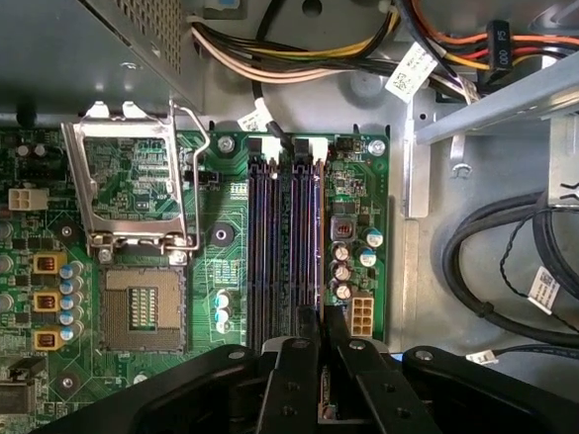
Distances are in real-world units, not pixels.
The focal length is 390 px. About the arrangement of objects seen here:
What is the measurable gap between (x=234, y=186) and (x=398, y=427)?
135mm

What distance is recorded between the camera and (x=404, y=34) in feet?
0.592

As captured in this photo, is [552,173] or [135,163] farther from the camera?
[135,163]

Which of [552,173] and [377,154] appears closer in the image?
[552,173]

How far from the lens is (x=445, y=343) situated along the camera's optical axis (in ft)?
0.681

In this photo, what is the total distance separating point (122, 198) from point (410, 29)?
0.477 ft

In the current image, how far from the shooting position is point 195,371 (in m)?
0.100

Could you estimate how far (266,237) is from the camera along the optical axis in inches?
7.24

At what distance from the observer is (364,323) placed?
181mm

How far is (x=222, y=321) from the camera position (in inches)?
7.52

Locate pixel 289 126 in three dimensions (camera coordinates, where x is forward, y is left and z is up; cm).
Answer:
(19.5, 0.0, 4.5)

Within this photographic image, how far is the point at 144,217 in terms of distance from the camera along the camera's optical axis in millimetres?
187

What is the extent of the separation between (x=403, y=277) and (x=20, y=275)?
0.190 m

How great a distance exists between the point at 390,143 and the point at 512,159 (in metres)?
0.066

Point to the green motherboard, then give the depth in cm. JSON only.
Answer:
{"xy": [35, 211], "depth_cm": 18.7}

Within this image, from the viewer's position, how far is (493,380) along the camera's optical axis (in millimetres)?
96

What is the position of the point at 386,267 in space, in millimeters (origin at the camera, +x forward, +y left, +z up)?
(192, -48, -25)

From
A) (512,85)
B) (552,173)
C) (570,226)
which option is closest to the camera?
(512,85)
